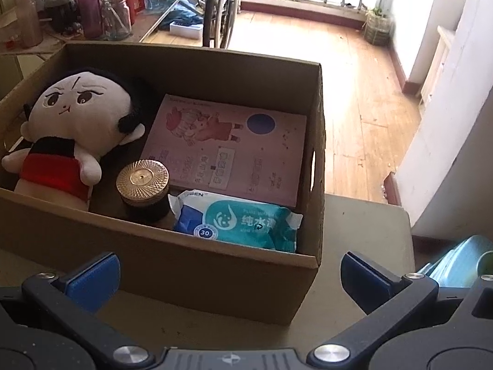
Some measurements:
Prompt: Depth of the pink booklet @ [225, 149] from the viewer? Reply in plain English.
Response: The pink booklet @ [225, 149] lies at roughly 41.1 centimetres from the camera.

Prompt: How far do you reckon the gold patterned lid @ [143, 182] is from the pink booklet @ [225, 149]? Reply in plain English.
Response: The estimated distance from the pink booklet @ [225, 149] to the gold patterned lid @ [143, 182] is 11.5 centimetres.

Prompt: would the gold patterned lid @ [143, 182] be more than 3 centimetres across
Reply YES or NO.
Response: YES

Prompt: How far into the scene is the cardboard box @ [168, 266], counting from the camera? Reply in plain English.
Response: From where the picture was taken, the cardboard box @ [168, 266] is about 24.5 centimetres away.

